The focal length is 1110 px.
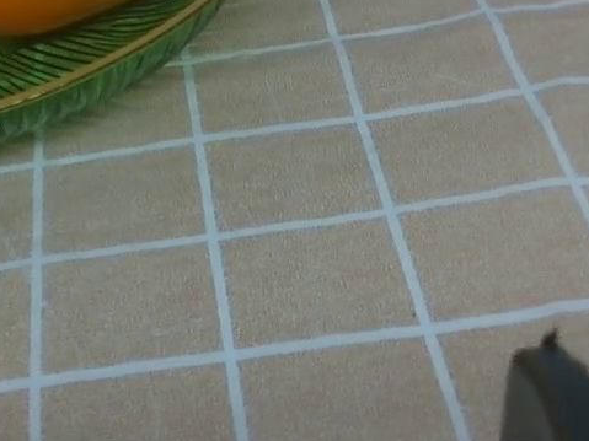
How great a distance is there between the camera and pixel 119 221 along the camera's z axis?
11.96 inches

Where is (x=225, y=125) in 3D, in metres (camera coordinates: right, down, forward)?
(-0.020, -0.028, 0.329)

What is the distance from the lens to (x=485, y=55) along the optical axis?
0.344 meters

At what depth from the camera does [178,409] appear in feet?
0.858

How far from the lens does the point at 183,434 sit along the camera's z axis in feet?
0.844

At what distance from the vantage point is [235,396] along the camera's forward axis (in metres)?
0.264

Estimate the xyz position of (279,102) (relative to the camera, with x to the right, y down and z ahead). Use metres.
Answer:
(-0.004, -0.035, 0.334)

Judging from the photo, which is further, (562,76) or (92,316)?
(562,76)

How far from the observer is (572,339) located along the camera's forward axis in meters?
0.271

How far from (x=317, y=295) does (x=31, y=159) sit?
99 mm

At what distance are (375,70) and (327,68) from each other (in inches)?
0.57

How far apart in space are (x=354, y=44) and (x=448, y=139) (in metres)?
0.051

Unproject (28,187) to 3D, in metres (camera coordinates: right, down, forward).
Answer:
(-0.076, -0.009, 0.315)

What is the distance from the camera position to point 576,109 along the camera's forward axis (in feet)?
1.064

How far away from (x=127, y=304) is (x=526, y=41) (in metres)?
0.149

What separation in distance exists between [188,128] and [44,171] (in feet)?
0.146

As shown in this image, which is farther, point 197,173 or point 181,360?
point 197,173

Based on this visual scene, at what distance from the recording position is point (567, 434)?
0.096m

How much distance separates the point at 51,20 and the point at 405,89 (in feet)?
0.365

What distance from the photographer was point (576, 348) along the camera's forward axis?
269 mm
